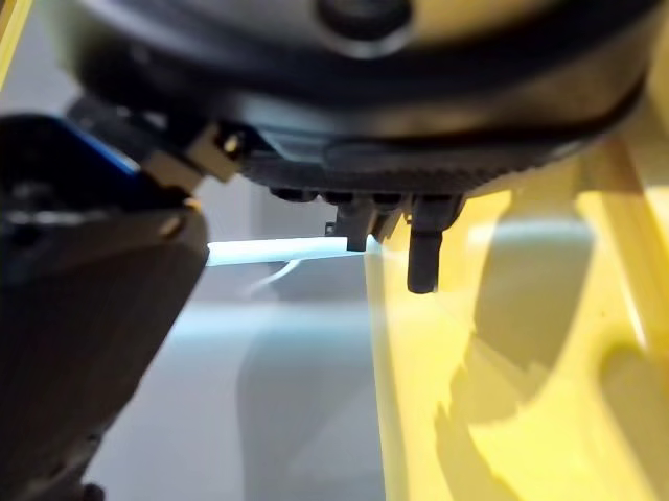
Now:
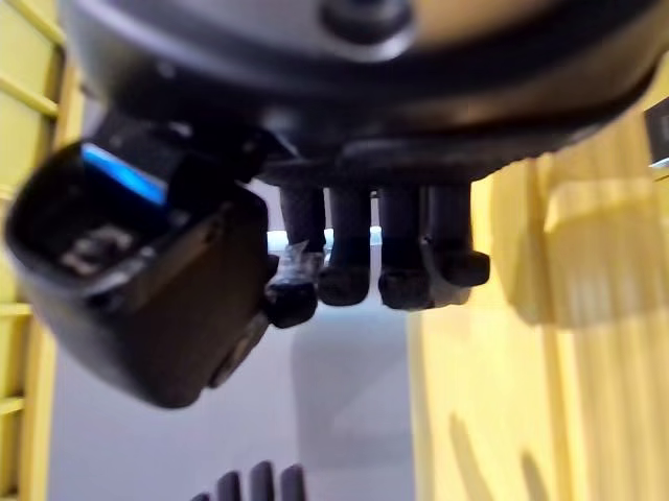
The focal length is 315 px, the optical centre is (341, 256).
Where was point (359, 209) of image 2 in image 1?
moved
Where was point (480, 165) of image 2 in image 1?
on the gripper
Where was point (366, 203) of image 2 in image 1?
moved
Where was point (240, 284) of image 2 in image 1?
on the gripper
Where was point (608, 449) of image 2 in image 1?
out of view
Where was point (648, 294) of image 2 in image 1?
out of view
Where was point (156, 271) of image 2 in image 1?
on the gripper
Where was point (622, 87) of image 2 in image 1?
on the gripper
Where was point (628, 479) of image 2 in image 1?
out of view
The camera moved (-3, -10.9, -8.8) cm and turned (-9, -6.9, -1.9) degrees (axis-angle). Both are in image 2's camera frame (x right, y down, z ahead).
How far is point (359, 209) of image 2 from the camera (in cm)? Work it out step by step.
Same point in image 1: it moved, so can't triangulate
Depth by eye ≈ 9.8 cm
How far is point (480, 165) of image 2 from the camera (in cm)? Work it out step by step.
Same point in image 1: it moves with the camera, so can't triangulate
Depth by eye ≈ 6.9 cm
